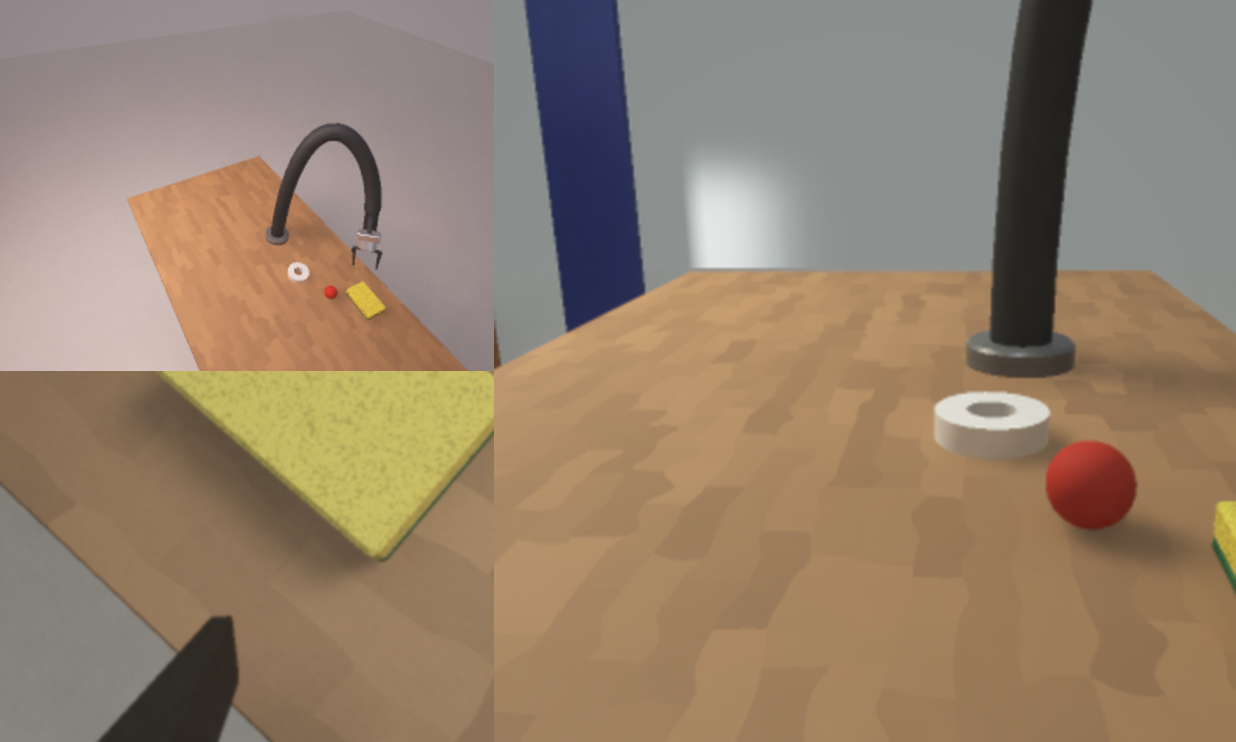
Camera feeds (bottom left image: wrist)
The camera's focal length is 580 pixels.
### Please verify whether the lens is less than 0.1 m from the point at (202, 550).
No

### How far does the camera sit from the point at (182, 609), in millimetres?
About 227 mm.

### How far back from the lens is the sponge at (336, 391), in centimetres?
Roughly 18.8 cm from the viewpoint.

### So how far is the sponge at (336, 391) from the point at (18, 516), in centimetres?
approx 93.7 cm

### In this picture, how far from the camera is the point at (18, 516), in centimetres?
That's 103.9 cm.

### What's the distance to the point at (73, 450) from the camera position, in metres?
Depth: 0.253 m.

